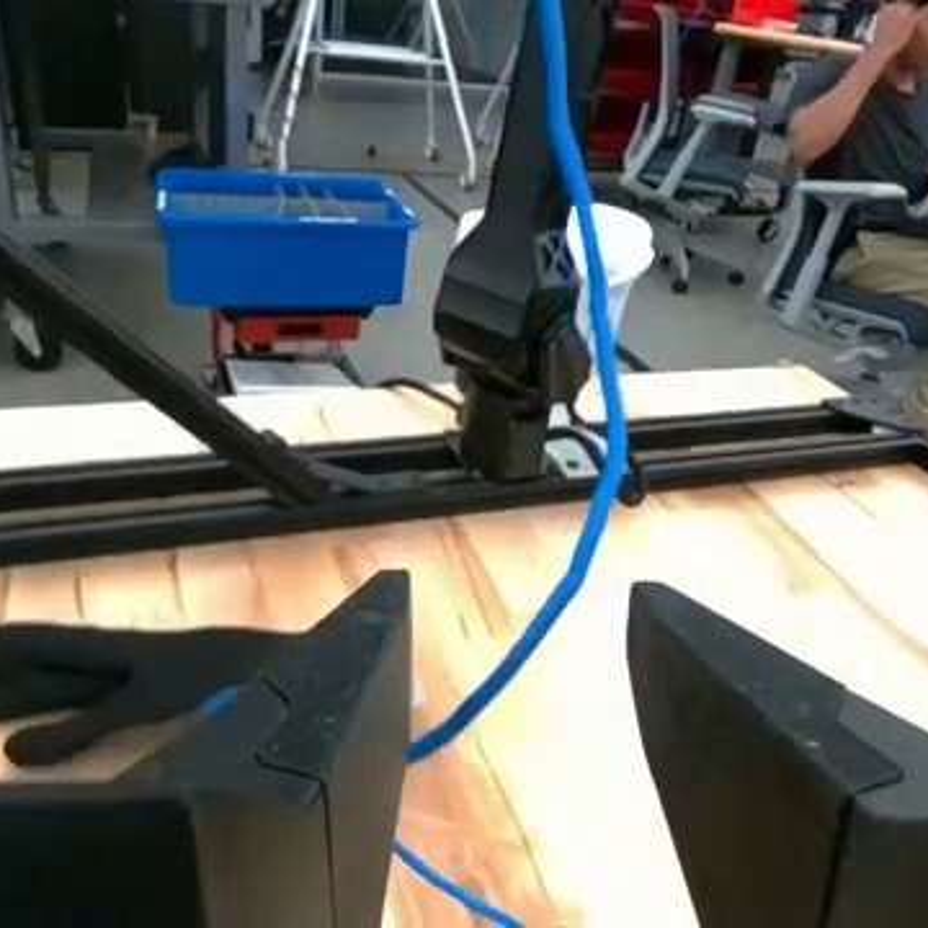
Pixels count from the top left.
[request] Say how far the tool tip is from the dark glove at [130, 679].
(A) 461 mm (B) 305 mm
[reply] B
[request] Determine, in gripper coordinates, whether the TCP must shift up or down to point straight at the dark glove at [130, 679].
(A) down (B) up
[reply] A
